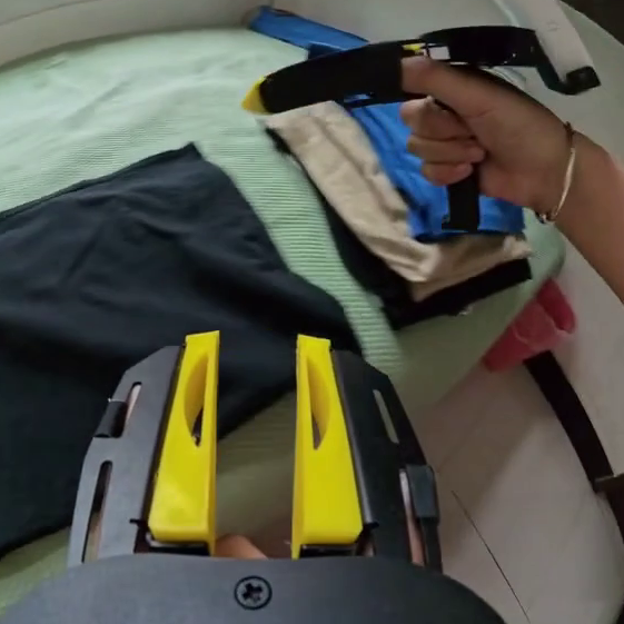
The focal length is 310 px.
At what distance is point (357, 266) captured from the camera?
36.7cm

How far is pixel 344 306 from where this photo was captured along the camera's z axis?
349 millimetres

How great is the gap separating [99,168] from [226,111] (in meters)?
0.287

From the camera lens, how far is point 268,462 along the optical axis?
0.805ft

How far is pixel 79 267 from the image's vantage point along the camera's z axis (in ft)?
0.922

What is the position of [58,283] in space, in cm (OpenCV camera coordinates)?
(-26.5, -4.0, 26.2)

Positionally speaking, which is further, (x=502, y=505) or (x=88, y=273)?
(x=502, y=505)

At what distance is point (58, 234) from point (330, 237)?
1.123ft

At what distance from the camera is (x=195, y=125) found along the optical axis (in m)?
0.485

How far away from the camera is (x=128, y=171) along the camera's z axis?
1.225 feet

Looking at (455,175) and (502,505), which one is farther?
(502,505)

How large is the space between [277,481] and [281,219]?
30.3 cm

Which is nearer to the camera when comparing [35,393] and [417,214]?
[35,393]

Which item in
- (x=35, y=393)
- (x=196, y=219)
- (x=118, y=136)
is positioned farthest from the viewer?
(x=118, y=136)

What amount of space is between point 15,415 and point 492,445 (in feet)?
4.308

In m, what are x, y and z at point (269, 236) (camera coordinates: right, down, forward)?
(-0.048, -0.090, 0.365)

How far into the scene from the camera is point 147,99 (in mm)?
529

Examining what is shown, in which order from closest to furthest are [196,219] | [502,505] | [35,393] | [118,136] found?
[35,393] → [196,219] → [118,136] → [502,505]

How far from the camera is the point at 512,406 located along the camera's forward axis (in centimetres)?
112.4

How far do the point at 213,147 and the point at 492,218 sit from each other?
405 mm

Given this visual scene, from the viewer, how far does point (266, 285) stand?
0.984ft

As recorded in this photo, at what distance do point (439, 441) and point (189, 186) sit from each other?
1.010 m

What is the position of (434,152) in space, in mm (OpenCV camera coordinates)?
(91, -116, 209)
